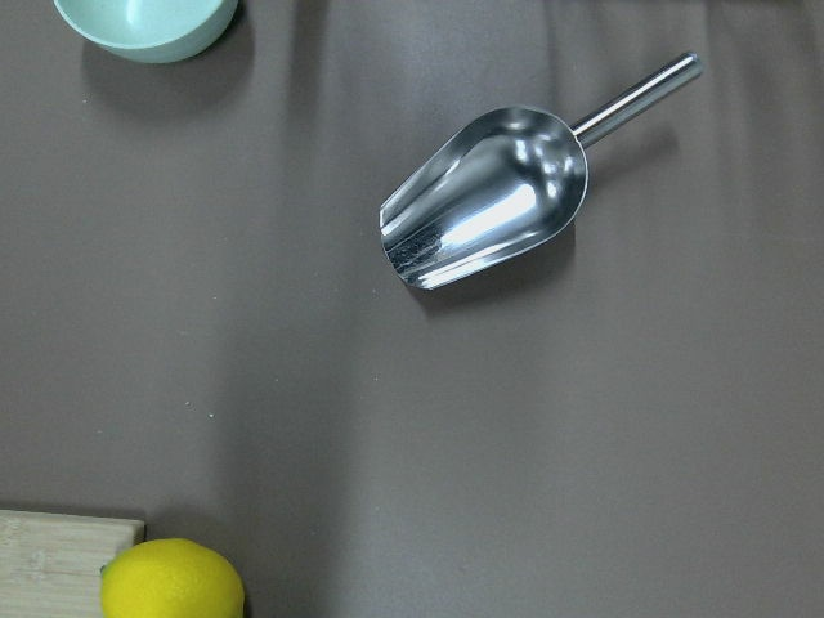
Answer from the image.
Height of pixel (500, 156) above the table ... 0.03 meters
